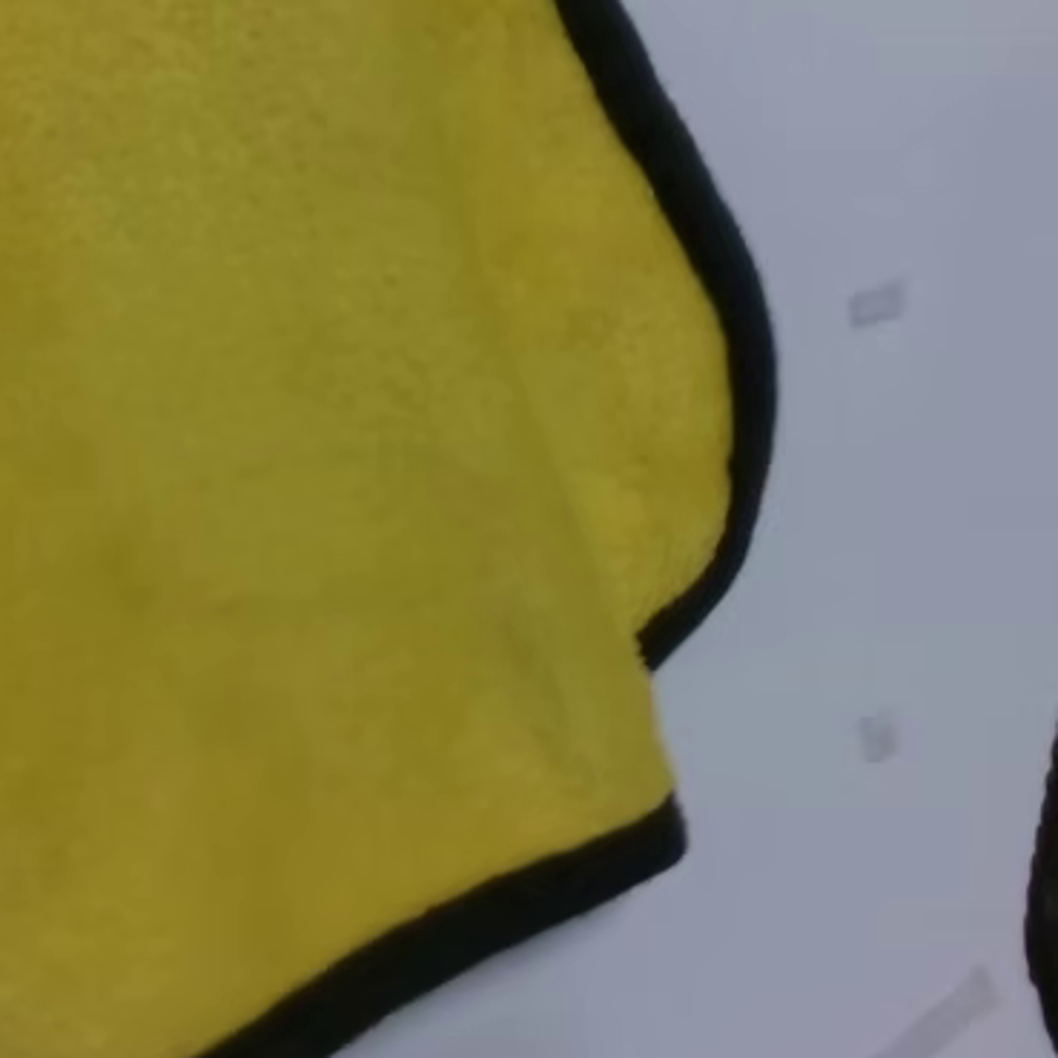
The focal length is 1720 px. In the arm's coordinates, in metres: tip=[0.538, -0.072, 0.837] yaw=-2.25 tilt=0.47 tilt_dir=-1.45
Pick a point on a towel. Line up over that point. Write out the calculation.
Towel: pixel (70, 339)
Going straight down, the gripper lands at: (72, 600)
Offset right in the picture ≈ 0.000 m
Offset up in the picture ≈ 0.033 m
Picture right, in the arm's axes = (cos(yaw), sin(yaw)) = (cos(-2.25), sin(-2.25)) = (-0.628, -0.778)
Picture up, in the arm's axes = (-sin(yaw), cos(yaw)) = (0.778, -0.628)
Move = offset right × picture right + offset up × picture up = 0.000 × (-0.628, -0.778) + 0.033 × (0.778, -0.628) = (0.026, -0.021) m
Goal = tip + move = (0.538, -0.072) + (0.026, -0.021) = (0.564, -0.093) m
Length of the move = √(0.026² + (-0.021)²) = 0.033 m
Already lined up (within 0.02 m)? 0.033 ≥ 0.02, so no
